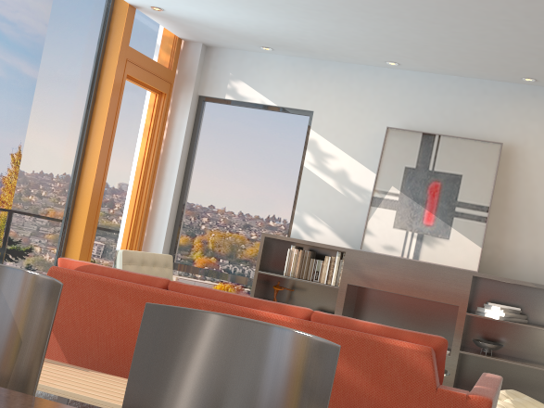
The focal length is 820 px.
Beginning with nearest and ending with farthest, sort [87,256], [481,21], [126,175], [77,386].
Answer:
[77,386]
[481,21]
[87,256]
[126,175]

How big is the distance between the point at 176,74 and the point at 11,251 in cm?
307

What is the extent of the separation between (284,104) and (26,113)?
295 centimetres

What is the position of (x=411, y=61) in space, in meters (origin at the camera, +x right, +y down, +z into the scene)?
(1.42, -1.45, 8.32)

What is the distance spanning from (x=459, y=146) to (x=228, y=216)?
269 centimetres

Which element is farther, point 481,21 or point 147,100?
point 147,100

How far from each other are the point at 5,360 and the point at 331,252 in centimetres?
668

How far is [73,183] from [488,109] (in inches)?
168

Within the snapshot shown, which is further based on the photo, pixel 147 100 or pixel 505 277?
pixel 147 100

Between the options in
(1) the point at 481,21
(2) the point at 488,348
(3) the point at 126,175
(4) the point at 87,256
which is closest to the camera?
(1) the point at 481,21

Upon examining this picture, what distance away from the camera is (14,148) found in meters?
7.23

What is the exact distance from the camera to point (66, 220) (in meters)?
8.15

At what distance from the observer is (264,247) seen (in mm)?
8394

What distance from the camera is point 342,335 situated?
12.4ft

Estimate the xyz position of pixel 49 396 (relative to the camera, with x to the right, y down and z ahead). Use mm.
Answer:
(-1254, 1086, 4695)

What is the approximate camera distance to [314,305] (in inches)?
341

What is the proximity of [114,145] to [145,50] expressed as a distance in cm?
110

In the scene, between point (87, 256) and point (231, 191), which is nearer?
point (87, 256)

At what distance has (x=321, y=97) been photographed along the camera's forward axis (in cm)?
902

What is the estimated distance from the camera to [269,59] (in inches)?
364

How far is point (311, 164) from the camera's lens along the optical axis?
898cm

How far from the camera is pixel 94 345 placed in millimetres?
4240

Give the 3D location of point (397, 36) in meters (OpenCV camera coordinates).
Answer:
(1.14, -1.53, 7.48)
